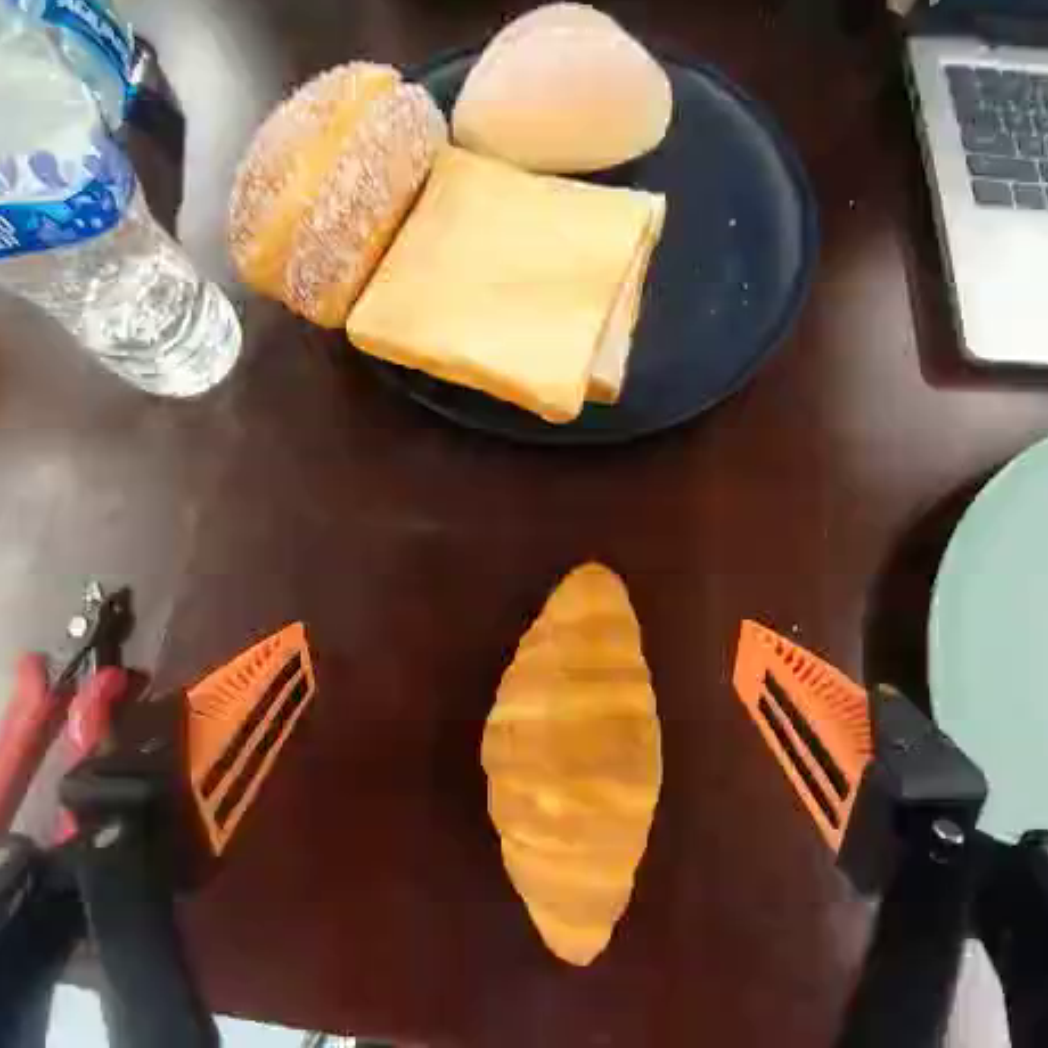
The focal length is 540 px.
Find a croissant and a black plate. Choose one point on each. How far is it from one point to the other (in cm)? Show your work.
Croissant: pixel (570, 741), depth ≈ 18.7 cm
Black plate: pixel (732, 267), depth ≈ 27.9 cm
Difference across the image ≈ 22.8 cm
Depth difference = 27.9 − 18.7 = 9.2 cm
Distance = √(difference across the image² + depth difference²) = √(22.8² + 9.2²) = 24.6 cm
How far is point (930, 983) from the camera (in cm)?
7.9
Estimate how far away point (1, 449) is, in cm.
26.1
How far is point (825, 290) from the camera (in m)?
0.279
